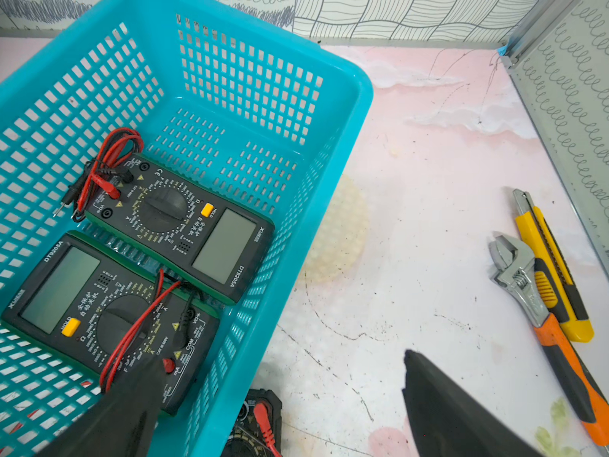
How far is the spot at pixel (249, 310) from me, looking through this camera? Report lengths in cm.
18.9

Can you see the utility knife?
Yes.

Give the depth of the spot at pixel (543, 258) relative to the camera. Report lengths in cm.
30.6

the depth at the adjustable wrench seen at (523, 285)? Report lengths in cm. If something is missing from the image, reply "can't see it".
29.8

